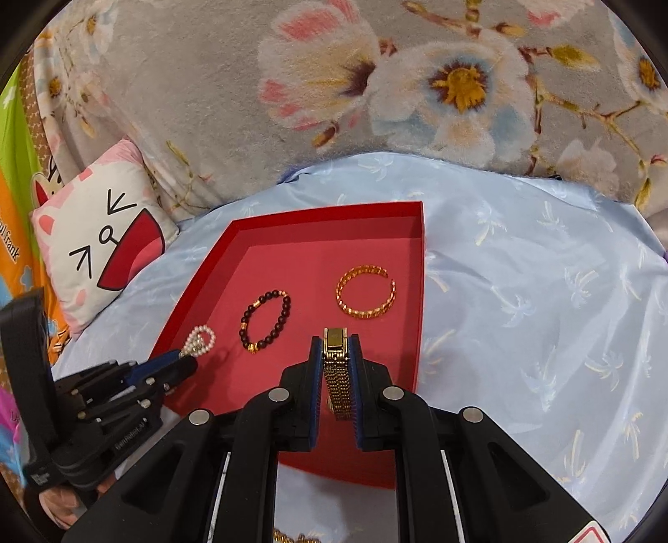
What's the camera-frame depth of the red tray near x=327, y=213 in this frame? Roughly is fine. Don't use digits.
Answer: Twenty-eight centimetres
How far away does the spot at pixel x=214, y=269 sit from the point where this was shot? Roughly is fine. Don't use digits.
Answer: Twenty-nine centimetres
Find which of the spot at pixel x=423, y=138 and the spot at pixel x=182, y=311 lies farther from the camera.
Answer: The spot at pixel x=423, y=138
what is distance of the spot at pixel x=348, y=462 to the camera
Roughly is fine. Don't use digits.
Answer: Fifteen centimetres
